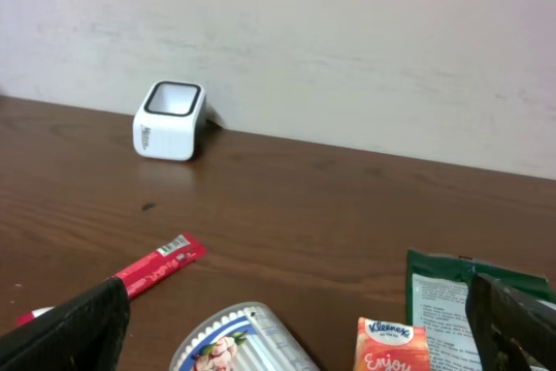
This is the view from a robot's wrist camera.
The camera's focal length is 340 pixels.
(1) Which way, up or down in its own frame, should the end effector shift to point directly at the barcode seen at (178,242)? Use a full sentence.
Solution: To aim directly at the barcode seen at (178,242), the end effector must shift, in its own frame, down.
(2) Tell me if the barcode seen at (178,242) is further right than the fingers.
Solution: No
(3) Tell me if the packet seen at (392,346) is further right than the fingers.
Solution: Yes
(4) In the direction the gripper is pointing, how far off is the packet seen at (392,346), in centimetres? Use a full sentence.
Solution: In the pointing direction, the distance still to close between the jaws and the packet seen at (392,346) is 9.7 cm.
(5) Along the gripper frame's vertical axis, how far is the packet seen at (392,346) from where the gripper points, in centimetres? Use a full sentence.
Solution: The up/down offset of the packet seen at (392,346) from the tool axis, in the gripper's own frame, is 13.3 cm down.
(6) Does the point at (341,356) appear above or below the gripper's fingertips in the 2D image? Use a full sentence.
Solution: In the 2D image, the point at (341,356) is below the gripper's fingertips.
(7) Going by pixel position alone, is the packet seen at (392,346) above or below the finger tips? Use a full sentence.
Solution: The packet seen at (392,346) appears below the finger tips in the picture.
